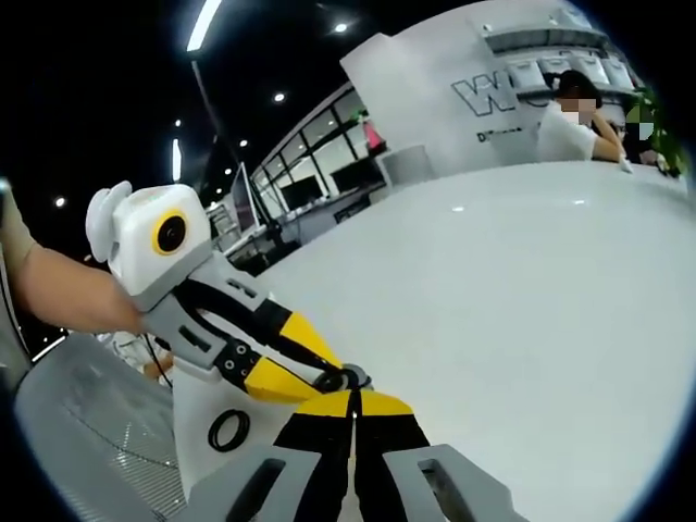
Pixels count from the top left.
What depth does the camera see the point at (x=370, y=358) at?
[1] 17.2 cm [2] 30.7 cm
[1] 17.2 cm
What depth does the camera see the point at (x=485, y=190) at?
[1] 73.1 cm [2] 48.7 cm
[2] 48.7 cm
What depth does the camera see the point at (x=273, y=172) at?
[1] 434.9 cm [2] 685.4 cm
[1] 434.9 cm
